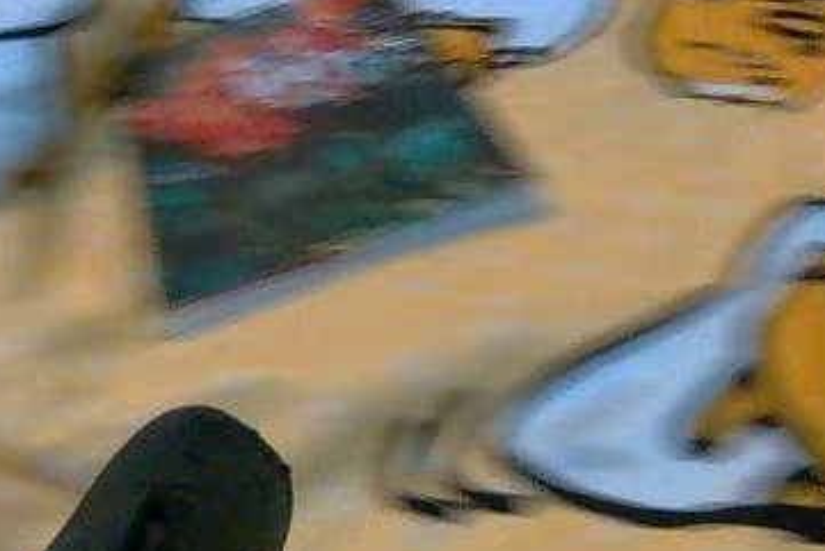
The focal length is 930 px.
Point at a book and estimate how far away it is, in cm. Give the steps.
Location: (309, 142)
Endpoints: (148, 197), (462, 92)
Size in pixels = sqrt((462 - 148)**2 + (197 - 92)**2) = 331 px
Physical size ~ 13.1 cm
Distance from the camera = focal length * physical size / size in pixels = 930 * 13.1 / 331 = 36.8 cm
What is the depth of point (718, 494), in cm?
23.9
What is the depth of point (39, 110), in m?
0.363
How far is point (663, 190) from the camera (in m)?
0.333
